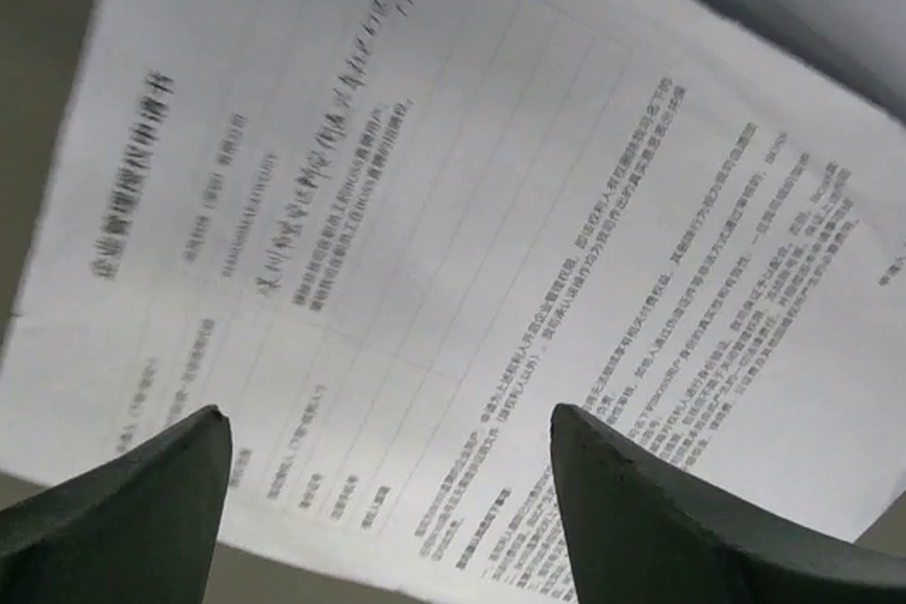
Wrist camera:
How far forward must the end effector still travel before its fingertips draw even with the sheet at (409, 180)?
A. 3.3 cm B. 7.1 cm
B.
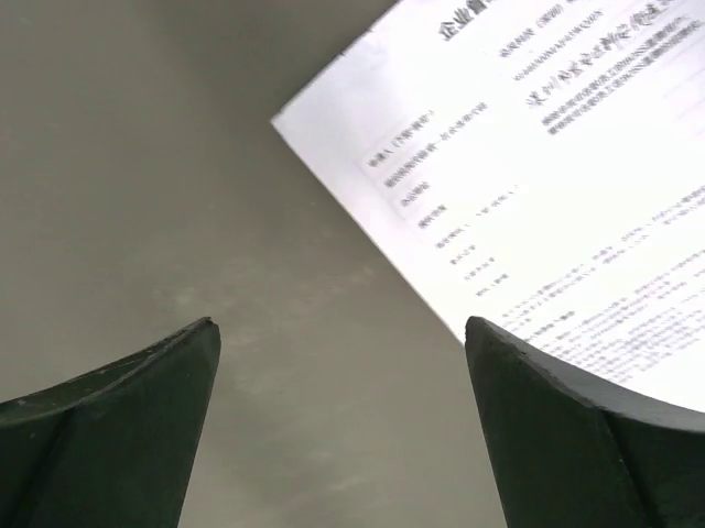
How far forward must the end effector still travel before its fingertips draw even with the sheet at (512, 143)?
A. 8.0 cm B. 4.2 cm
A.
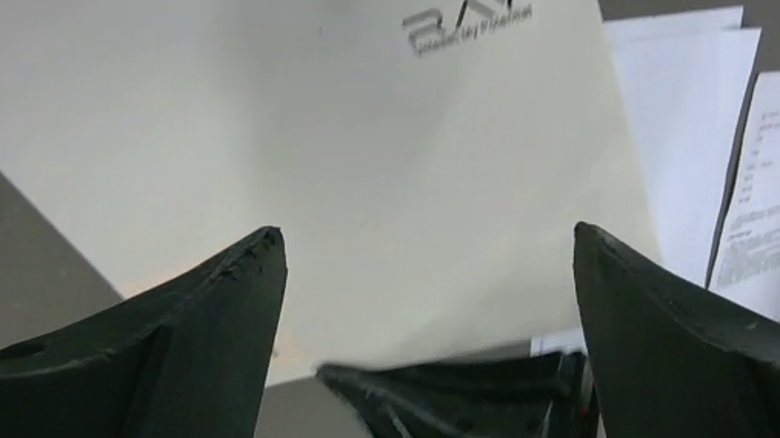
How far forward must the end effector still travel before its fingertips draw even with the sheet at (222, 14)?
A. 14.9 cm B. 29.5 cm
A.
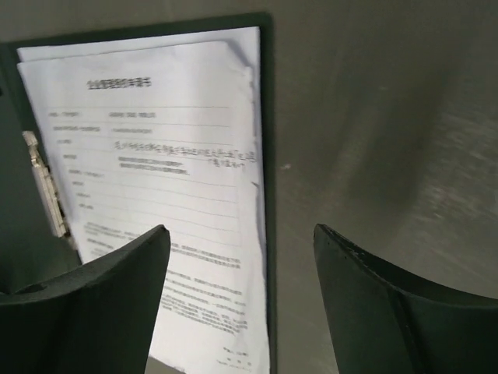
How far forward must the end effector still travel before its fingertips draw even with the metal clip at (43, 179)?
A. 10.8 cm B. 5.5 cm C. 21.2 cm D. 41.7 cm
A.
